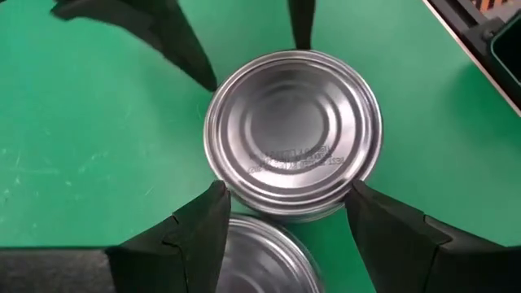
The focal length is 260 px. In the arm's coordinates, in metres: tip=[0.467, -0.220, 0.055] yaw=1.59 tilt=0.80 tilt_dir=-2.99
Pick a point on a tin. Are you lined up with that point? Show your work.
Tin: at (294, 119)
Spot straight below the gripper: (287, 195)
Gap right in the picture ≈ 0.006 m
Gap up in the picture ≈ 0.031 m
Picture right, in the arm's axes = (cos(yaw), sin(yaw)) = (cos(1.59), sin(1.59)) = (-0.019, 1.000)
Picture up, in the arm's axes = (-sin(yaw), cos(yaw)) = (-1.000, -0.019)
Move = gap right × picture right + gap up × picture up = 0.006 × (-0.019, 1.000) + 0.031 × (-1.000, -0.019) = (-0.031, 0.005) m
Target = tip + move = (0.467, -0.220) + (-0.031, 0.005) = (0.436, -0.215) m
Length of the move = √((-0.031)² + 0.005²) = 0.031 m
Lined up (within 0.02 m)? 0.031 ≥ 0.02, so no
